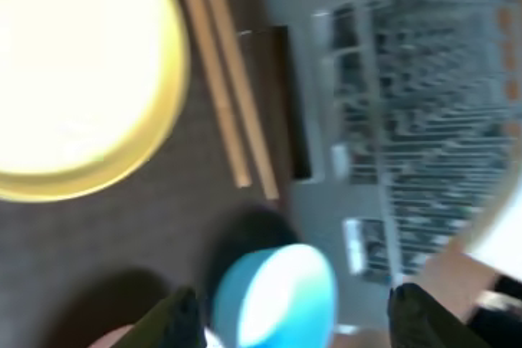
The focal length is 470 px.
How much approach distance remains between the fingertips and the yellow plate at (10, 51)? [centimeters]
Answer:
19.5 cm ahead.
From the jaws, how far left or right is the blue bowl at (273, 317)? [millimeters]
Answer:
16 mm left, approximately.
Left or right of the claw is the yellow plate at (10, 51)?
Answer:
The yellow plate at (10, 51)? left.
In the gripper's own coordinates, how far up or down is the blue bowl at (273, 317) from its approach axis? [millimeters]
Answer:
It's 264 mm down in the gripper's frame.
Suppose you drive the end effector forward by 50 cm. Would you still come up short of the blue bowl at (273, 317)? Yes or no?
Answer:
No
